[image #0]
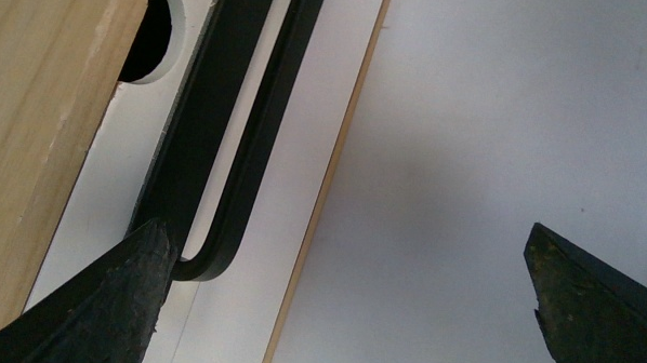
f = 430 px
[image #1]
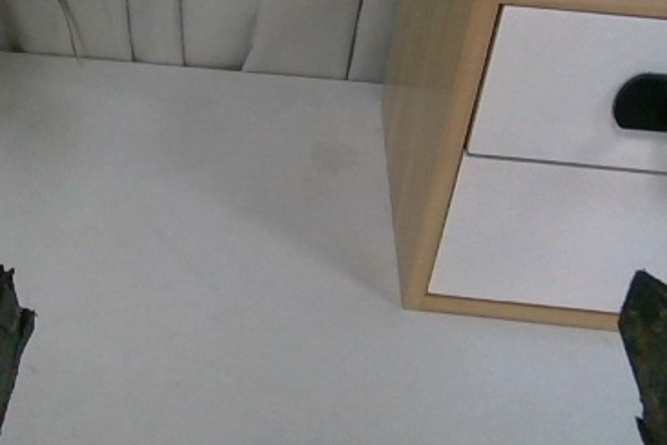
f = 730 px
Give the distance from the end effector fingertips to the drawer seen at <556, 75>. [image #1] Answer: 28.2 cm.
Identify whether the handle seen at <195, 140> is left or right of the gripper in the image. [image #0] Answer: Left.
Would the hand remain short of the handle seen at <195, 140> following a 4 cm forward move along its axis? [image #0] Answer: Yes.
